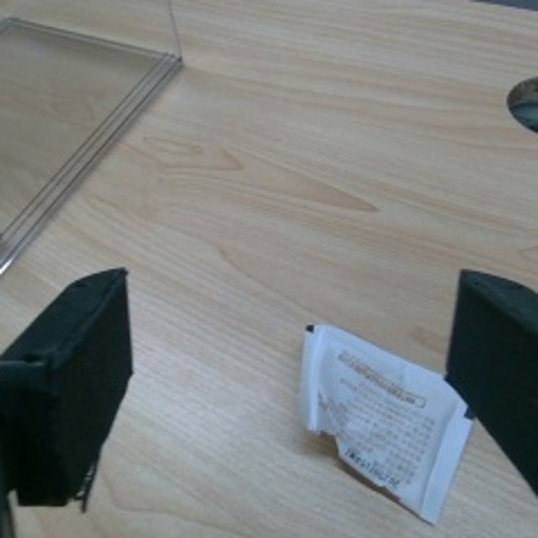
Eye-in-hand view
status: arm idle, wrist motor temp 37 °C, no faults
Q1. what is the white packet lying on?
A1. The white packet is lying on a light wood-grain tabletop.

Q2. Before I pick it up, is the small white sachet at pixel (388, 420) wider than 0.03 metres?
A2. yes

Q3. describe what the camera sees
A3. Two black gripper fingers over a light wood-grain tabletop with a white printed sachet near the right finger, a clear plastic panel or box at upper left, and part of a dark round opening at the right edge.

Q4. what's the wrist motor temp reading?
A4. The wrist motor temp is 37 °C.

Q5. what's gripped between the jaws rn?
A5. Nothing, jaws are open

